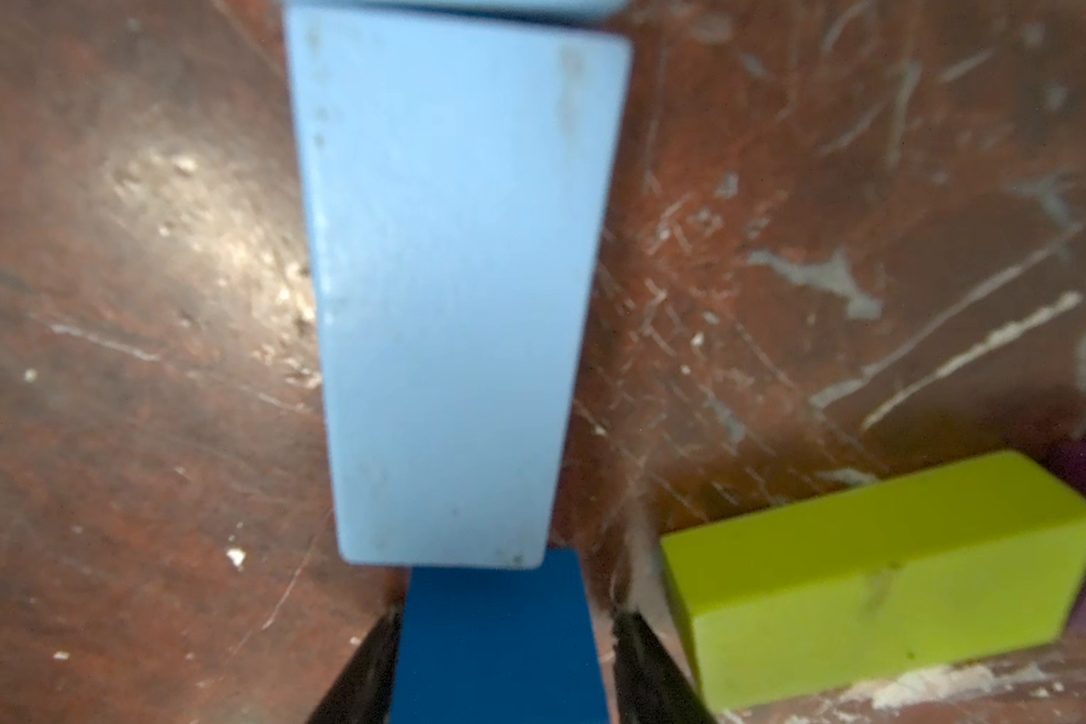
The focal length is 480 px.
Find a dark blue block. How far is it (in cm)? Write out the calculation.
Location: (496, 668)
Opposite edges: (395, 666), (600, 666)
Size in pixels = 600 - 395 = 205 px
True size ≈ 2.9 cm
Distance = focal length × true size / size in pixels = 480 × 2.9 / 205 = 6.8 cm
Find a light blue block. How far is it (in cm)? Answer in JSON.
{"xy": [446, 285], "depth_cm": 4.9}
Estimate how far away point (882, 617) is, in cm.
7.7
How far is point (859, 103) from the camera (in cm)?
5.6
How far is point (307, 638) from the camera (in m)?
0.098
